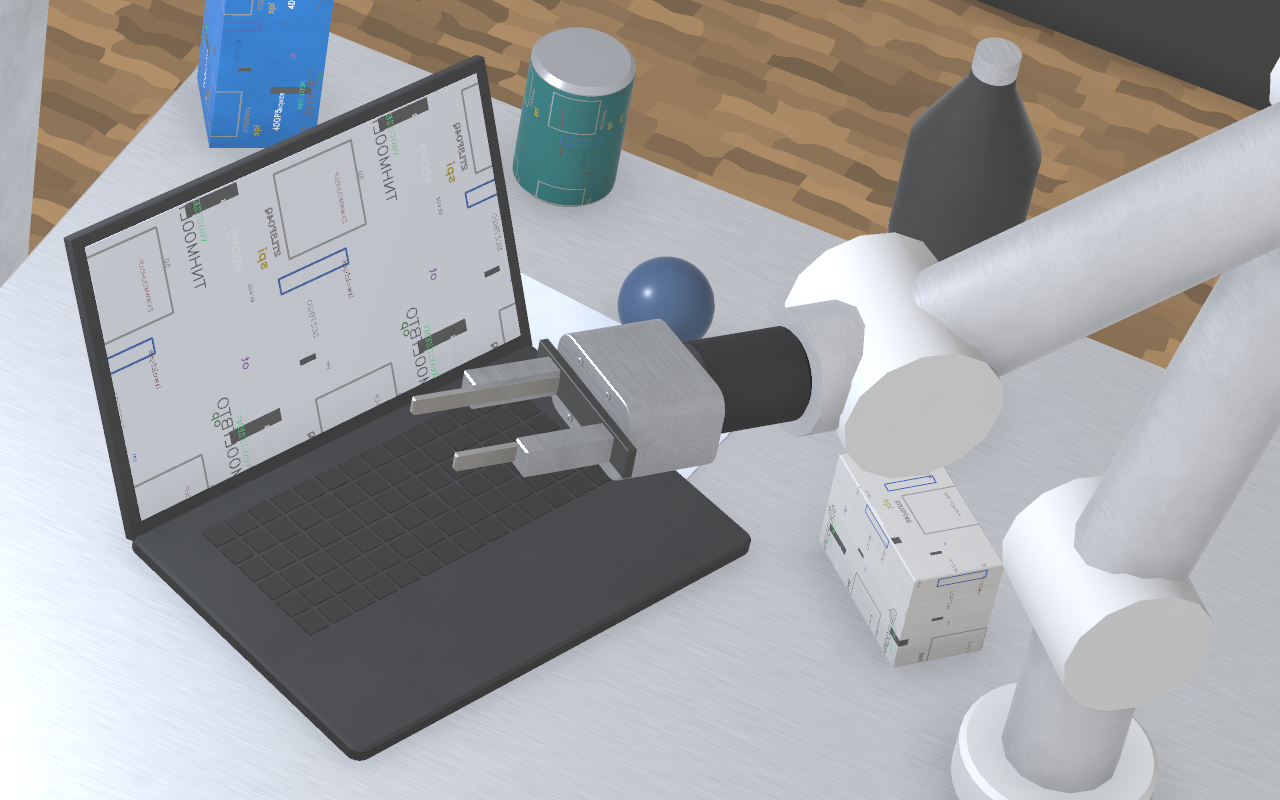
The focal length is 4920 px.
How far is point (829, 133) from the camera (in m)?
4.72
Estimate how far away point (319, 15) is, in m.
3.40
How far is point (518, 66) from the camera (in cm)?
472.7
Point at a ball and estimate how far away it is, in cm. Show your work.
Pixel: (668, 297)
Opposite edges: (623, 282), (714, 309)
Size in the image = √((714 - 623)² + (309 - 282)²) = 95 px
Actual size ≈ 6.5 cm
Distance from the camera = focal length · actual size / size in the image = 4920 · 6.5 / 95 = 336.6 cm
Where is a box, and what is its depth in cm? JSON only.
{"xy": [911, 561], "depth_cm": 314.6}
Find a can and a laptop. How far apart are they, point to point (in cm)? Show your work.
Can: at (573, 116), depth ≈ 341.8 cm
Laptop: at (316, 443), depth ≈ 323.8 cm
Offset across the image ≈ 28.1 cm
Depth offset = 341.8 - 323.8 = 18.0 cm
Straight-line distance = √(offset across the image² + depth offset²) = √(28.1² + 18.0²) = 33.4 cm
